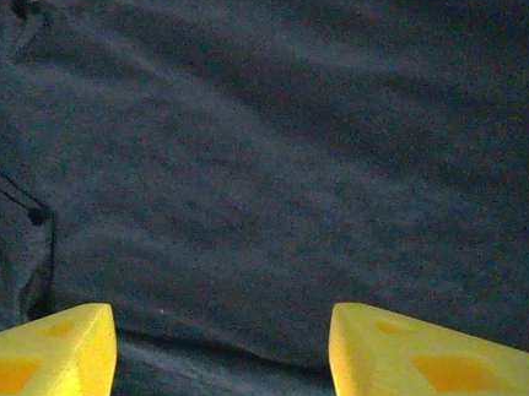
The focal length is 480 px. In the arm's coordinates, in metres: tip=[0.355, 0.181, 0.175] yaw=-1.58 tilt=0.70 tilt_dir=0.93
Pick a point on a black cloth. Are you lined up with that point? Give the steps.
Black cloth: at (270, 131)
Spot straight below the gripper: (411, 199)
Offset right in the image ≈ -0.073 m
Offset up in the image ≈ 0.030 m
Image right, in the arm's axes = (cos(yaw), sin(yaw)) = (cos(-1.58), sin(-1.58)) = (-0.009, -1.000)
Image up, in the arm's axes = (-sin(yaw), cos(yaw)) = (1.000, -0.009)
Move = offset right * image right + offset up * image up = -0.073 * (-0.009, -1.000) + 0.030 * (1.000, -0.009) = (0.031, 0.073) m
Goal = tip + move = (0.355, 0.181) + (0.031, 0.073) = (0.386, 0.254) m
Length of the move = sqrt(0.031^2 + 0.073^2) = 0.079 m
Lined up (within 0.02 m)? 0.079 >= 0.02, so no
